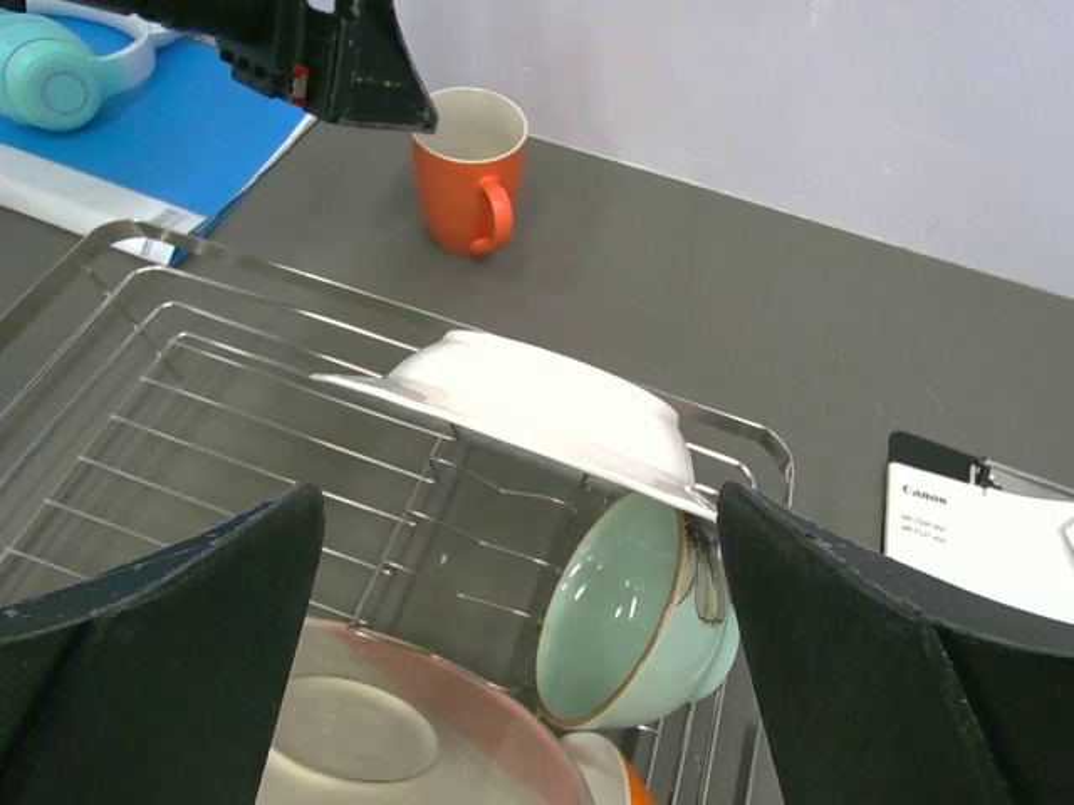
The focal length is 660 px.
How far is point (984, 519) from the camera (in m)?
0.441
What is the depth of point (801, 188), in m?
0.572
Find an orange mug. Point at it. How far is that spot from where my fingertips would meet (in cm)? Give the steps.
Where the fingertips would meet: at (520, 497), depth ~ 14.9 cm
Orange mug: at (467, 166), depth ~ 43.6 cm
Ahead = object depth - fingertip depth = 43.6 - 14.9 = 28.7 cm
Right of the fingertips ~ -4.3 cm
Down from the fingertips ~ -18.1 cm
Straight-line distance = sqrt(ahead**2 + right**2 + down**2) = sqrt(28.7**2 + (-4.3)**2 + (-18.1)**2) = 34.2 cm
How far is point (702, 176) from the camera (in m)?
0.592
